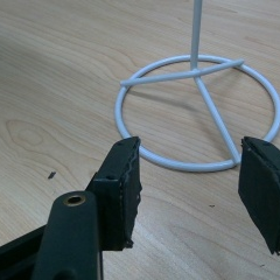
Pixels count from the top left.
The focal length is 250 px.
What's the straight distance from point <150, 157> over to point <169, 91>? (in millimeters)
About 76 mm
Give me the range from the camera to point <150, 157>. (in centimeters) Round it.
About 18 cm
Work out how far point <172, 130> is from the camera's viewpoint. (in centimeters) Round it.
About 19 cm
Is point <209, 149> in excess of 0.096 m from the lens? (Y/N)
Y
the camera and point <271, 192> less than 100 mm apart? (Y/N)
Y
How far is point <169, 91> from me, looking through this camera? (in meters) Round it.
About 0.22 m
